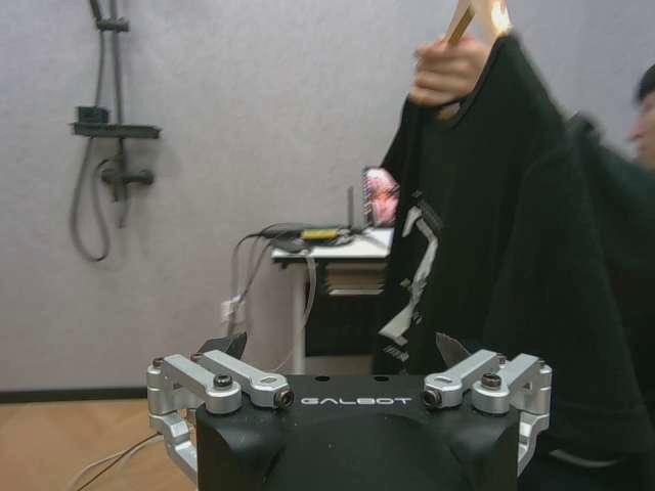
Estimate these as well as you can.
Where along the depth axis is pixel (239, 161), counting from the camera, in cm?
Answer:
156.3 centimeters
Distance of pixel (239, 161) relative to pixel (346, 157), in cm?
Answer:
42.1 centimeters
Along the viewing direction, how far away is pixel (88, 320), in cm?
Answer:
161.0 centimeters
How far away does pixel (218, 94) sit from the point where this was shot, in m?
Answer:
1.510 meters
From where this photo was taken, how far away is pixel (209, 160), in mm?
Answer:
1550 millimeters
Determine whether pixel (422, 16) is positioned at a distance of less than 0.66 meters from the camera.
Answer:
no
